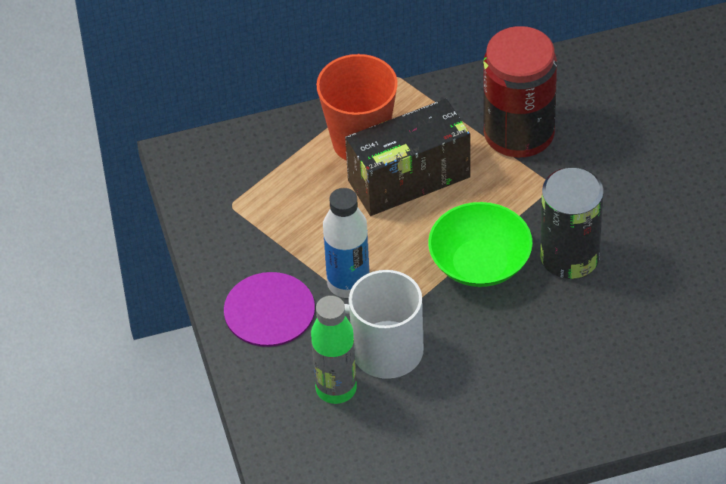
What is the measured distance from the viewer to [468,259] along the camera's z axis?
3.028 metres

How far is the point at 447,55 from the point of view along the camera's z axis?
3731 mm

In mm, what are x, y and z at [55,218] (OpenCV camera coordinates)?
(-473, -37, 4169)

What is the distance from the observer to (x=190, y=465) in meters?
3.875

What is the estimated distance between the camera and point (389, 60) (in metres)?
3.706

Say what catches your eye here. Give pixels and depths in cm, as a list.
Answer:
- coaster (269, 309): 299.4 cm
- bottle (345, 243): 292.9 cm

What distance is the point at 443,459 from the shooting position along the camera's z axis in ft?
9.408

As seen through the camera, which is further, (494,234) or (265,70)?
(265,70)

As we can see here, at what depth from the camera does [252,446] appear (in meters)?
2.886

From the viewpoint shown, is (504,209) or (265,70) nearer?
(504,209)

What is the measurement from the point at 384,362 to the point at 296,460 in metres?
0.144

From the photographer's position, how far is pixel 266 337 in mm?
2970

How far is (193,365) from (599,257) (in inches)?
43.62

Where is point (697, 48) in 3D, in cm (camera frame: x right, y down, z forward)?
(39.7, -22.9, 322.1)

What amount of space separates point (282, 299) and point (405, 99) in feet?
1.072

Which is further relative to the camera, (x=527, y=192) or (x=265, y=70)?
(x=265, y=70)

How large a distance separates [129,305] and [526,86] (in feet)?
3.606

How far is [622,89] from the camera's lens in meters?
3.184
